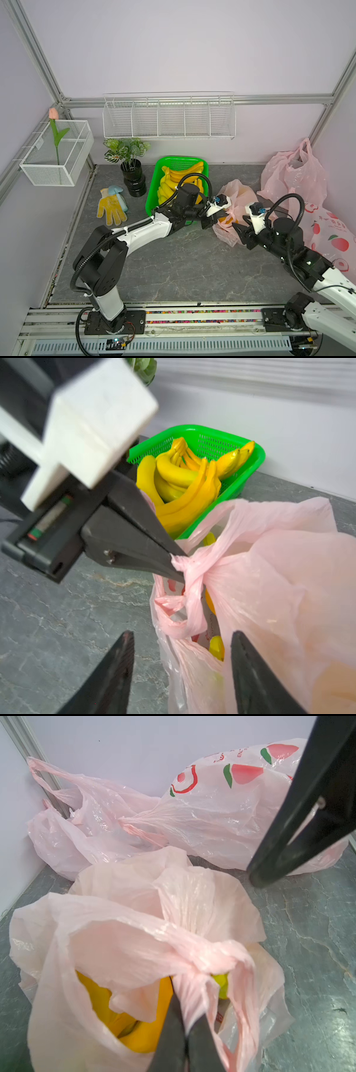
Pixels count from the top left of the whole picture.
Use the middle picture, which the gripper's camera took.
distance from the basket at (214, 441) to pixel (310, 431): 214 mm
pixel (86, 641) distance to camera: 304 mm
pixel (235, 416) to pixel (310, 431) depth separation: 76 mm
3D distance between pixel (235, 416) and pixel (178, 487): 284 mm
depth of the basket at (214, 441): 498 mm
point-to-point distance pixel (183, 452)–pixel (86, 641): 417 mm
